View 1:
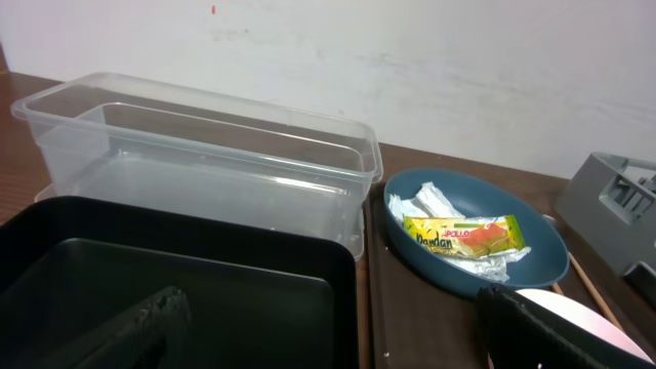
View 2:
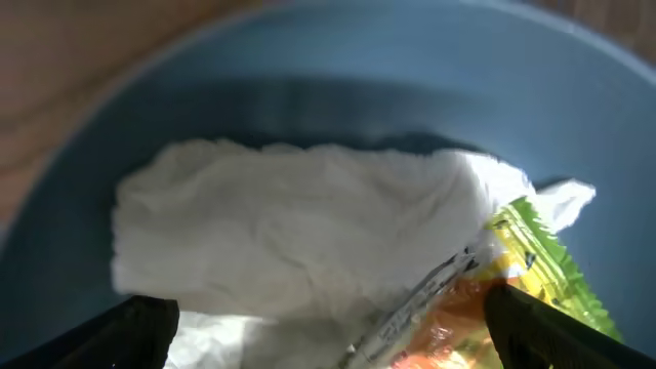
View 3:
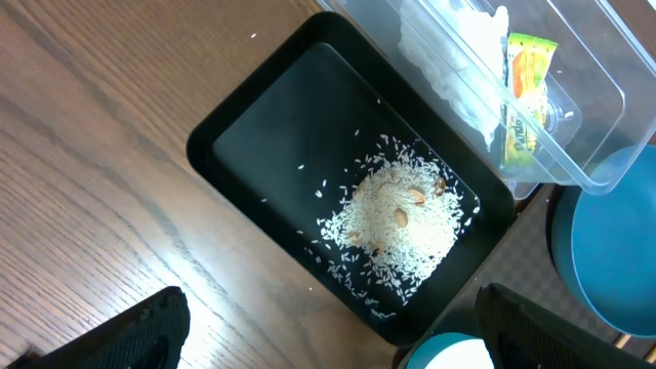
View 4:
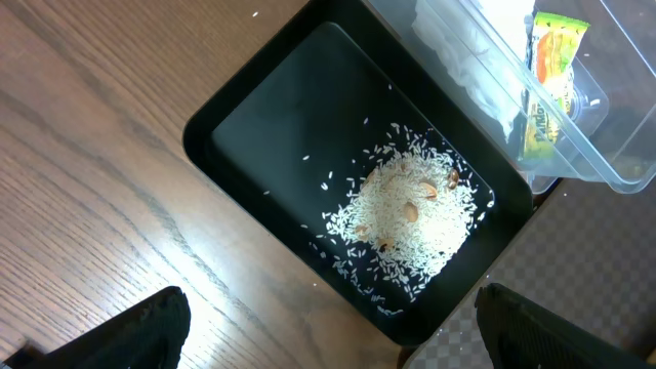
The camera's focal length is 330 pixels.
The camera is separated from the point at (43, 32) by 26.4 centimetres.
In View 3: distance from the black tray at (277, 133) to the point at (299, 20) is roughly 11.5 centimetres
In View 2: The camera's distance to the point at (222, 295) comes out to 10.1 centimetres.
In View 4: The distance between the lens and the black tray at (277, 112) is 30.0 centimetres.
